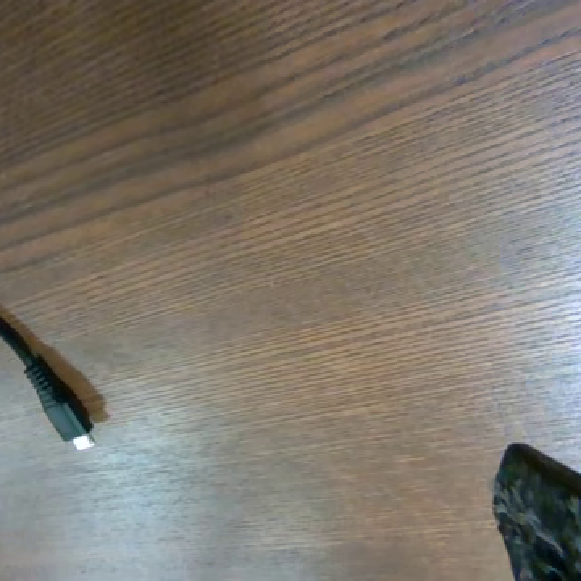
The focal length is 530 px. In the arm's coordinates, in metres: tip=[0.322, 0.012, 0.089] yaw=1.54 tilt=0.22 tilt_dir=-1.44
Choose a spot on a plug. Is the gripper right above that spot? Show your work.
Plug: at (60, 404)
Going straight down, the gripper lands at: (302, 260)
Gap right in the picture: about -0.104 m
Gap up in the picture: about -0.078 m
Picture right, in the arm's axes = (cos(yaw), sin(yaw)) = (cos(1.54), sin(1.54)) = (0.031, 1.000)
Picture up, in the arm's axes = (-sin(yaw), cos(yaw)) = (-1.000, 0.031)
Move = gap right * picture right + gap up * picture up = -0.104 * (0.031, 1.000) + (-0.078) * (-1.000, 0.031) = (0.075, -0.106) m
New position = tip + move = (0.322, 0.012) + (0.075, -0.106) = (0.397, -0.094) m
Length of the move = sqrt(0.075^2 + (-0.106)^2) = 0.130 m
Lined up (within 0.02 m)? 0.130 >= 0.02, so no
